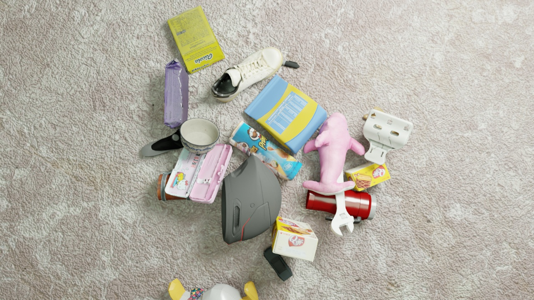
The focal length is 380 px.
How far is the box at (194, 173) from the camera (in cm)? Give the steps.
Edge pixels: (219, 143), (199, 202)
Real size across the view ≈ 18.5 cm
Size in the image = √((219 - 199)² + (202 - 143)²) = 62 px
Depth = focal length · real size / size in the image = 380 · 18.5 / 62 = 113.4 cm
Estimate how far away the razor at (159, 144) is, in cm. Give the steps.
Edge pixels: (140, 150), (180, 139)
Real size across the view ≈ 12.8 cm
Size in the image = √((180 - 140)² + (150 - 139)²) = 41 px
Depth = focal length · real size / size in the image = 380 · 12.8 / 41 = 118.6 cm
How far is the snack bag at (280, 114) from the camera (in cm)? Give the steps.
Edge pixels: (261, 90), (312, 135)
Real size across the view ≈ 20.5 cm
Size in the image = √((312 - 261)² + (135 - 90)²) = 68 px
Depth = focal length · real size / size in the image = 380 · 20.5 / 68 = 114.6 cm
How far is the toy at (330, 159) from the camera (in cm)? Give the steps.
Edge pixels: (334, 112), (334, 194)
Real size across the view ≈ 24.0 cm
Size in the image = 194 - 112 = 82 px
Depth = focal length · real size / size in the image = 380 · 24.0 / 82 = 111.2 cm
